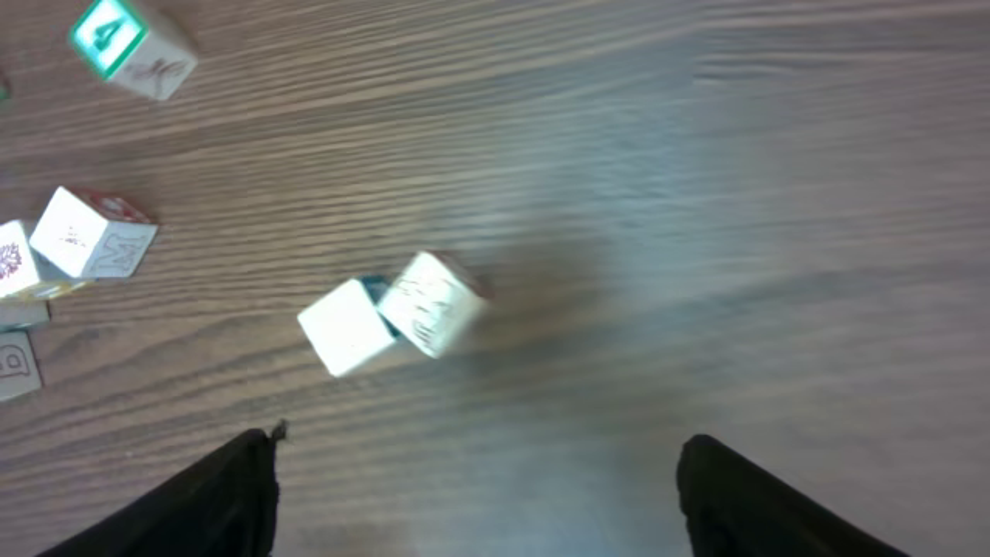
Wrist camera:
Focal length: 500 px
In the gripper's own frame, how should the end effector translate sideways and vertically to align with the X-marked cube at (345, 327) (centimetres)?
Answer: Move the gripper 5.7 cm left and 2.8 cm down.
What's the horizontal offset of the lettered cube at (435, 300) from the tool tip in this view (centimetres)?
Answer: Should be 2.1 cm left.
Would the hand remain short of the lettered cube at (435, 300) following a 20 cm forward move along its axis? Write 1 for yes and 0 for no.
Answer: 0
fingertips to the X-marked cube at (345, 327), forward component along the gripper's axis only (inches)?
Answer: Still 3.9 in.
